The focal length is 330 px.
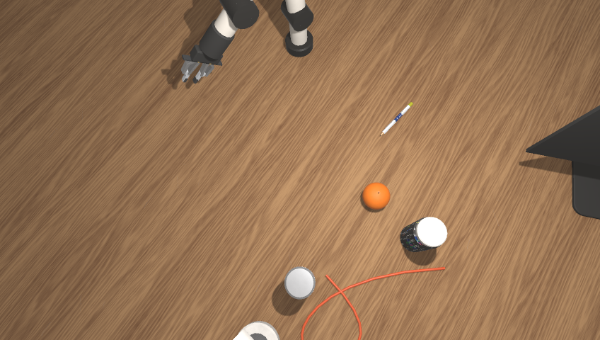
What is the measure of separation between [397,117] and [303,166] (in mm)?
298

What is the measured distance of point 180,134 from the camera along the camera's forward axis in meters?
0.953

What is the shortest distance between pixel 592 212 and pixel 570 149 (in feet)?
0.808

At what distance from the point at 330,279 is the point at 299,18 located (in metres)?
0.669

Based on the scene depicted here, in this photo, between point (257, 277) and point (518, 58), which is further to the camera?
point (518, 58)

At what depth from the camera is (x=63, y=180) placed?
927mm

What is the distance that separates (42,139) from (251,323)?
2.646ft

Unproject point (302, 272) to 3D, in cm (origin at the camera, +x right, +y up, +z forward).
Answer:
(0.5, -21.9, 70.7)

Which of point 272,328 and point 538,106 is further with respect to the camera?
point 538,106

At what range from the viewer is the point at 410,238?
74.8cm

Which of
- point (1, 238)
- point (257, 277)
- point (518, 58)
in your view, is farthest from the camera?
point (518, 58)

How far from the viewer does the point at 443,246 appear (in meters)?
0.826

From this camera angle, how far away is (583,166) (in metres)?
0.860

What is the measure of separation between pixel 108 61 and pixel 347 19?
2.509ft

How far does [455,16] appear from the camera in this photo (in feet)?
3.377

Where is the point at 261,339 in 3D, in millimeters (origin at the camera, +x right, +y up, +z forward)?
(-83, -365, 712)

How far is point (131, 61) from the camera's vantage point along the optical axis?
1035 mm

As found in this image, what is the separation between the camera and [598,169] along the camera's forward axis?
2.807 ft

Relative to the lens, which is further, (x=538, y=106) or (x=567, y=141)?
(x=538, y=106)

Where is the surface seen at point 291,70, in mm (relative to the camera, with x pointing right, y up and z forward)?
(-25, 300, 999)

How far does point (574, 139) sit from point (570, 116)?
0.332 m

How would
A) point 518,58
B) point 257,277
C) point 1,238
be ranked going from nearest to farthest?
point 257,277 → point 1,238 → point 518,58

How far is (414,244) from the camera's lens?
73.9 centimetres
